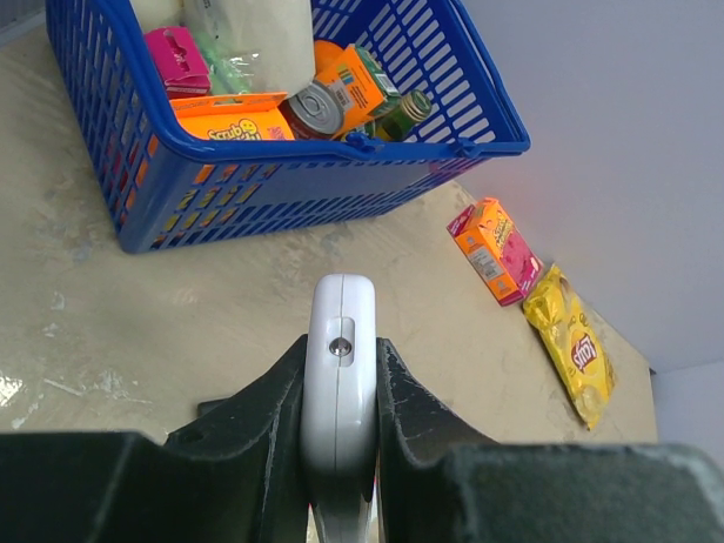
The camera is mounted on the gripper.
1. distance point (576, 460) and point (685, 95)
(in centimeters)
70.8
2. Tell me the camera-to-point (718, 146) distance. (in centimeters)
60.1
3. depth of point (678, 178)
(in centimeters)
64.8
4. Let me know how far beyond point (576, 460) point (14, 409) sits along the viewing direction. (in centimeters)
27.5
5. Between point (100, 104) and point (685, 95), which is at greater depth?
point (685, 95)
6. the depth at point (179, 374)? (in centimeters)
37.9
